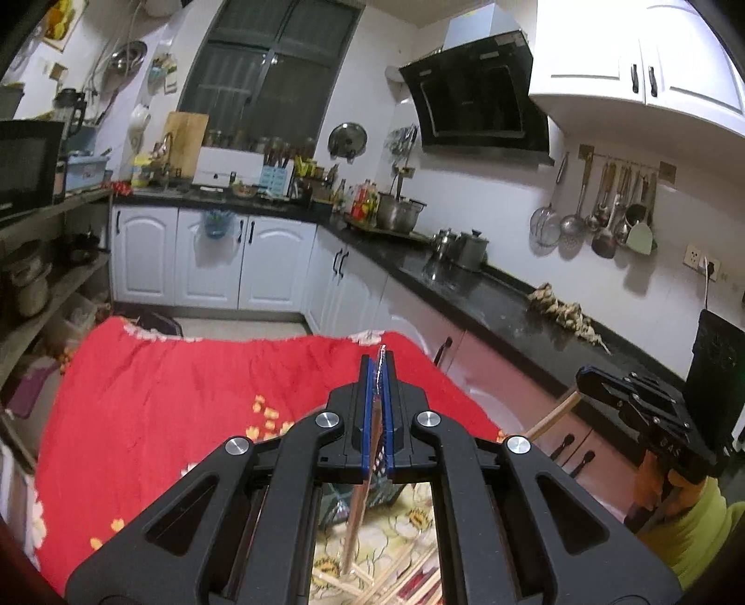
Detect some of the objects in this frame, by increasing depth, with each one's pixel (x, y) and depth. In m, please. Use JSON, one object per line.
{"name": "white cabinet", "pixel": [510, 399], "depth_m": 0.540}
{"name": "hanging kitchen utensil", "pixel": [604, 244], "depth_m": 0.770}
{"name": "hanging kitchen utensil", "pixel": [572, 226], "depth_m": 0.869}
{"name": "white cabinet", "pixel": [399, 310], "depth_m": 0.919}
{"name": "hanging kitchen utensil", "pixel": [545, 230], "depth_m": 0.969}
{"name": "black range hood", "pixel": [472, 97], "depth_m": 1.053}
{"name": "white cabinet", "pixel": [359, 284], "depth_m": 1.173}
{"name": "white cabinet", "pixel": [144, 238], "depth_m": 1.181}
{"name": "metal pot", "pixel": [400, 216], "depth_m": 1.403}
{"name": "wooden cutting board", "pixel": [187, 129], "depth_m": 1.418}
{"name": "white cabinet", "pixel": [207, 270], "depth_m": 1.450}
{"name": "white cabinet", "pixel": [327, 251], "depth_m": 1.490}
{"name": "white cabinet", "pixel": [276, 255], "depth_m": 1.602}

